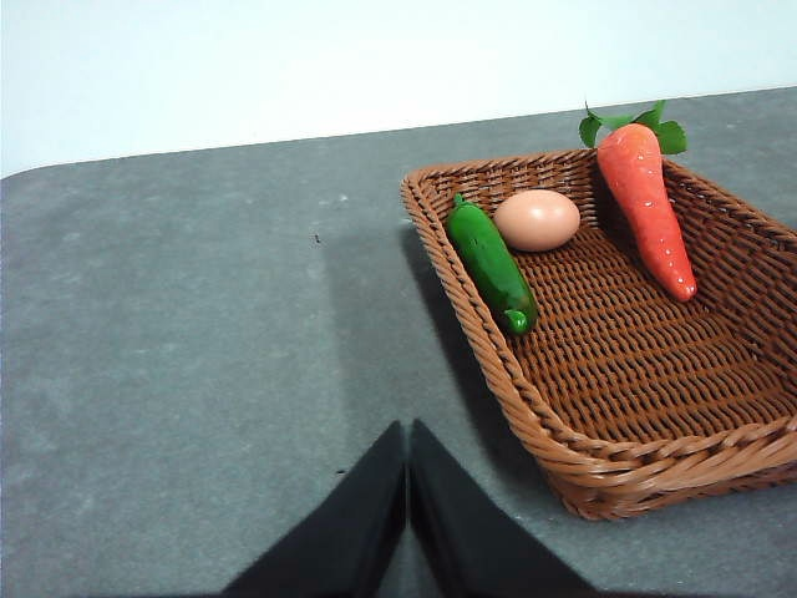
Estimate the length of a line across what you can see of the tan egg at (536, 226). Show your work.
Actual size ≈ 4.3 cm
Edges: (536, 189), (536, 251)
Apparent size = 251 - 189 = 62 px
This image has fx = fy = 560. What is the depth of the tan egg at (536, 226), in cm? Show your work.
Distance from the camera = focal length * actual size / apparent size = 560 * 4.3 / 62 = 38.8 cm
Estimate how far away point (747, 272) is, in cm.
32.4
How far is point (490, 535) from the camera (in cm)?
7.7
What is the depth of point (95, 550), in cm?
24.0
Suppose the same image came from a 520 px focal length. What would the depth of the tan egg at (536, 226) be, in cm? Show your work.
Distance from the camera = focal length * actual size / apparent size = 520 * 4.3 / 62 = 36.1 cm
